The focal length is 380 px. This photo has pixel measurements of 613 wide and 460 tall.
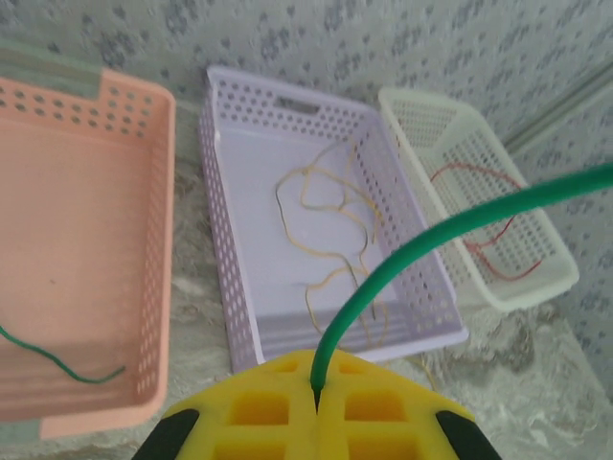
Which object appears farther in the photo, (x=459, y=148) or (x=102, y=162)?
(x=459, y=148)

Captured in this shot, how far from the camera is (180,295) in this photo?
359mm

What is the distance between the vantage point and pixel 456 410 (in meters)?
0.06

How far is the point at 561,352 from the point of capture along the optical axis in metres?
0.63

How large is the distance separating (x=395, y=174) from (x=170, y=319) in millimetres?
333

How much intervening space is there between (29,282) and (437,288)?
404 mm

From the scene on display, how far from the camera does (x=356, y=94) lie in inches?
23.17

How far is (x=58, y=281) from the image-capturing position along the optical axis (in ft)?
1.02

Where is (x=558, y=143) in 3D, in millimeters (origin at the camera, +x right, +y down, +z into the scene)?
(507, -179, 762)

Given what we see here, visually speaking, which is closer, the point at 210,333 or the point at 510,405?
the point at 210,333

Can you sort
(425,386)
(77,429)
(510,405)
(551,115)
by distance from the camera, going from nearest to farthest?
(77,429), (425,386), (510,405), (551,115)

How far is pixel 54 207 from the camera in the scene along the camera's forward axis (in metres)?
0.34

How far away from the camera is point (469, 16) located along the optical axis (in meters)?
0.51

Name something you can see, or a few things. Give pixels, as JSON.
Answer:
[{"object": "red cable", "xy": [506, 229]}, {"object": "white basket", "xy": [535, 283]}, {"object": "green cable", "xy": [450, 225]}, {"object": "yellow cable", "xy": [331, 254]}]

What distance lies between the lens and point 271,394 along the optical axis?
0.234 feet

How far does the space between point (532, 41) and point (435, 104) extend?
0.17 meters

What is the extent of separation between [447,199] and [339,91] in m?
0.27

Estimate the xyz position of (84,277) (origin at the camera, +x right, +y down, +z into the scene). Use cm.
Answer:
(-19.5, 4.0, 32.1)
